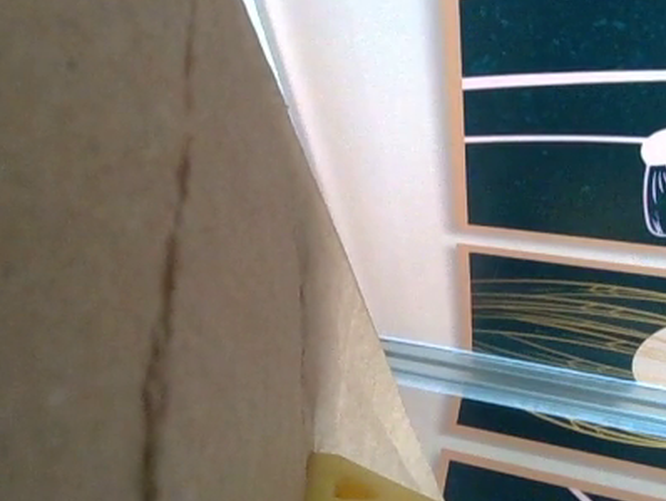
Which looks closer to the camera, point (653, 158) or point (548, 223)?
point (653, 158)

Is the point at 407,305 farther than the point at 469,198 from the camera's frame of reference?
Yes

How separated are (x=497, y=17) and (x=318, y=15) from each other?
11.3cm

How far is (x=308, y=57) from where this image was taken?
0.468 meters

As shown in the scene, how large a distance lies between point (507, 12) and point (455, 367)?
49.2 cm

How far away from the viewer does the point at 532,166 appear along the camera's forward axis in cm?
50.9

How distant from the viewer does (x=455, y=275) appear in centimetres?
66.8

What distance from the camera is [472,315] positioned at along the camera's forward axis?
0.723m

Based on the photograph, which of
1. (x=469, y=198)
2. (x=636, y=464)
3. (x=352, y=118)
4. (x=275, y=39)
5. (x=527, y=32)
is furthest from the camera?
(x=636, y=464)

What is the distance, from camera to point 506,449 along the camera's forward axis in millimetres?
766

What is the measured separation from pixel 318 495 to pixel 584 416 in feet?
2.474

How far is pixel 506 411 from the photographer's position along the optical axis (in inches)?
31.09

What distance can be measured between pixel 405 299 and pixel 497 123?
0.293 m

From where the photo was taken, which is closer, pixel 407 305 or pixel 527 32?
pixel 527 32

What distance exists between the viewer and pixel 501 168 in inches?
20.48

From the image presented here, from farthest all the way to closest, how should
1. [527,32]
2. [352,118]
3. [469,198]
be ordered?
[469,198] → [352,118] → [527,32]

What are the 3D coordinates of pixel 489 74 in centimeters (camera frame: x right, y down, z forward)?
(10.3, -11.6, 44.7)

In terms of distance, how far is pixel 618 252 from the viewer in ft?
1.867

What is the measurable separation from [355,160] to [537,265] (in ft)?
0.646

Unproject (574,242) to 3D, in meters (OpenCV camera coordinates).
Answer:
(0.201, -0.007, 0.572)

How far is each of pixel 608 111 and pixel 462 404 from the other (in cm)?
44.9

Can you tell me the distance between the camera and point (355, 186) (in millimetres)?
585

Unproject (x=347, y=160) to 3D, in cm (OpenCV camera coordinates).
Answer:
(1.1, -7.5, 55.5)
